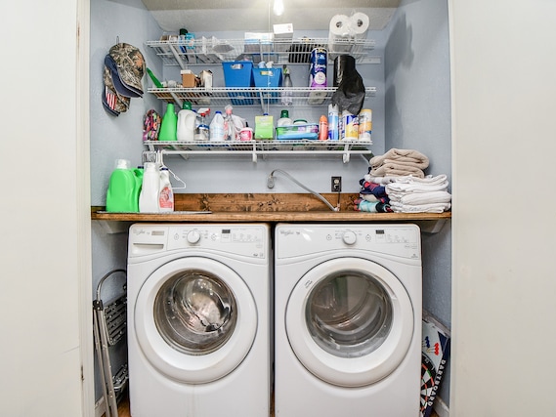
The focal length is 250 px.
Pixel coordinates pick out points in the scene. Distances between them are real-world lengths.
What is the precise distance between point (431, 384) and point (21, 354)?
65.3 inches

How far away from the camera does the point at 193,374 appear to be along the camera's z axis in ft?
3.54

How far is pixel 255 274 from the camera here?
1114mm

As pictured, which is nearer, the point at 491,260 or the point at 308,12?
the point at 491,260

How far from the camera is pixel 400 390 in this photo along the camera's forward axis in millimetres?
1111

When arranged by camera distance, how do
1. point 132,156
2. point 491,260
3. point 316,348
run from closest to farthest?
1. point 491,260
2. point 316,348
3. point 132,156

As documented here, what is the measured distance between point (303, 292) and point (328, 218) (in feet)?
1.15

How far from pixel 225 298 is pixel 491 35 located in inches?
56.0

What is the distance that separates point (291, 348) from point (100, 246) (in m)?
1.04

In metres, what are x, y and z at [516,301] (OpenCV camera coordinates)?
(0.68, 0.27, 0.73)

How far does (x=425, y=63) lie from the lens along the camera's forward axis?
1384mm

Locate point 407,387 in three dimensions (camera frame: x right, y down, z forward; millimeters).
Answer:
(574, 794, 1115)

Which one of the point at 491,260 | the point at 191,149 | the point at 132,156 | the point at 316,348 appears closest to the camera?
the point at 491,260

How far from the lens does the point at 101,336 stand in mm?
1093

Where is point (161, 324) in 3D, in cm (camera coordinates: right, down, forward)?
(-55, 55, 116)

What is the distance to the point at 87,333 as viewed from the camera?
1.01m

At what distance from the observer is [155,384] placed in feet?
3.63

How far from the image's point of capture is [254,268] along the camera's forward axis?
111 centimetres

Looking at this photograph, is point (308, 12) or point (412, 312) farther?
point (308, 12)

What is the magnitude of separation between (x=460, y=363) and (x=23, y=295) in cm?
158

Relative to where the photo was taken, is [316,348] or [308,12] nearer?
[316,348]

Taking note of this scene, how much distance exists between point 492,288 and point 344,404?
787 millimetres

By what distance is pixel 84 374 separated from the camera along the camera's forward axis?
38.9 inches
